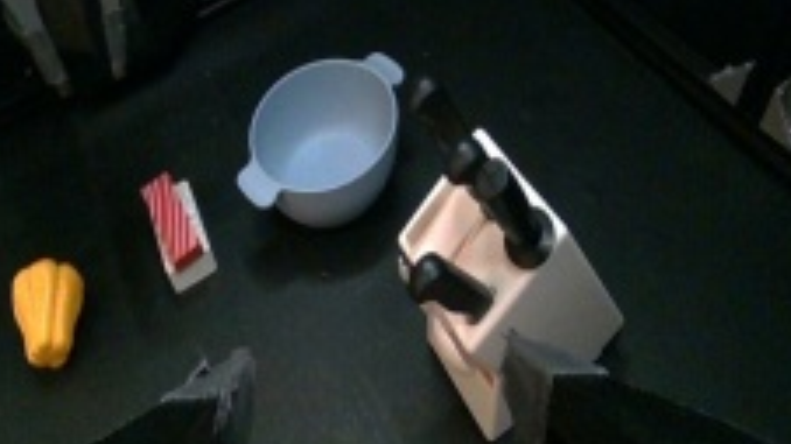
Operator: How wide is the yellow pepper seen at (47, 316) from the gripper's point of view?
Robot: 1.8 inches
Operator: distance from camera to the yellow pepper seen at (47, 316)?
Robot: 15.8 inches
